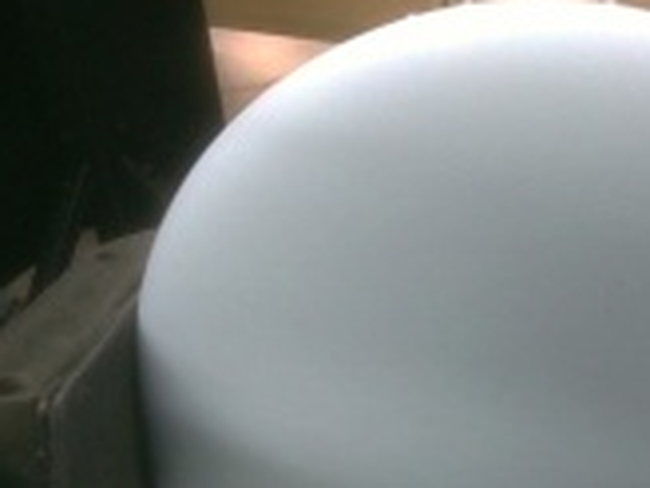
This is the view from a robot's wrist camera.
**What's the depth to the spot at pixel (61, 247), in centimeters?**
around 149.6 cm

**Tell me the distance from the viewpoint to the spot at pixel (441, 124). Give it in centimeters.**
around 7.1 cm

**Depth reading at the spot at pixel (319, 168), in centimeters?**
around 7.4 cm

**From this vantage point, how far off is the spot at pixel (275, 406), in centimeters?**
around 7.5 cm

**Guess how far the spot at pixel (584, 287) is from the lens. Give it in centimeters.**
around 6.8 cm

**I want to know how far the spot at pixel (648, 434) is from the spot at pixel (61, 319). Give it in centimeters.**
around 5.2 cm

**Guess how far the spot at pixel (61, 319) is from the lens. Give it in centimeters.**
around 8.1 cm

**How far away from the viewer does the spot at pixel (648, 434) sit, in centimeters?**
around 6.8 cm

